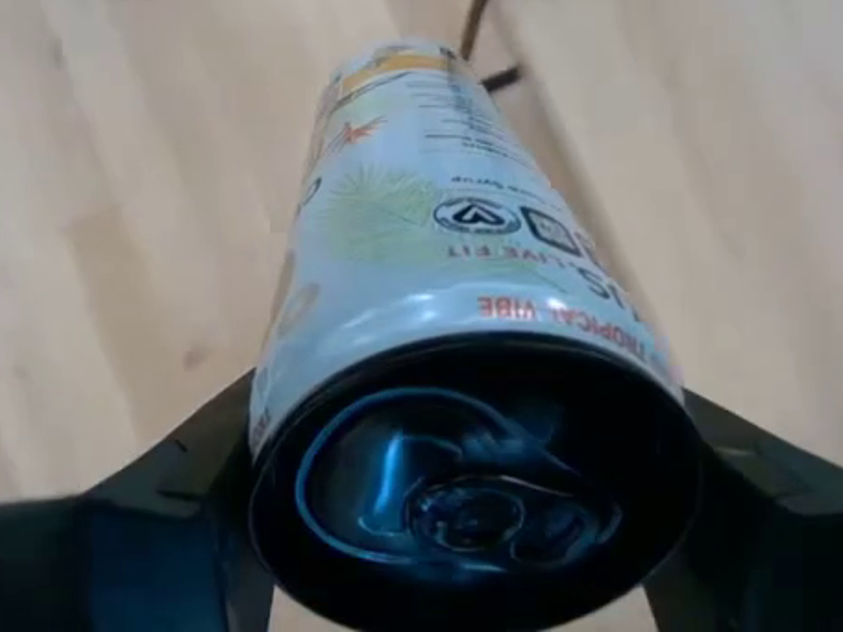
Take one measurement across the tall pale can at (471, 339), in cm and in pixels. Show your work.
Physical span ≈ 5.4 cm
Opposite edges: (249, 492), (592, 257)
Span in pixels = sqrt((592 - 249)^2 + (492 - 257)^2) = 416 px
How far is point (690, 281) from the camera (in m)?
0.282
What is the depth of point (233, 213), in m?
0.431
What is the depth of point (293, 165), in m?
0.434
